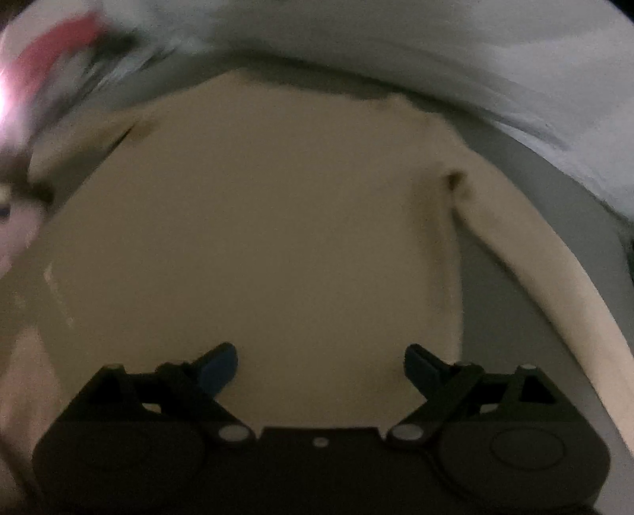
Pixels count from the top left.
Q1. For this image, determine the depth of the spot at (351, 156).
A1. About 30.3 centimetres.

Q2. Could you work out the distance between the spot at (454, 153) and the spot at (351, 156)?
A2. About 14.3 centimetres.

Q3. Which is the far one, the spot at (307, 399) or the spot at (469, 137)?
A3. The spot at (469, 137).

Q4. Which has the lower depth value, the spot at (307, 420) or the spot at (454, 153)?
A4. The spot at (307, 420).

Q5. the depth at the spot at (169, 240)?
A5. About 21.8 centimetres.

Q6. Estimate depth: the spot at (183, 193).
A6. About 25.2 centimetres.

Q7. For the log: distance between the spot at (307, 399) and the spot at (183, 193)?
A7. About 20.8 centimetres.

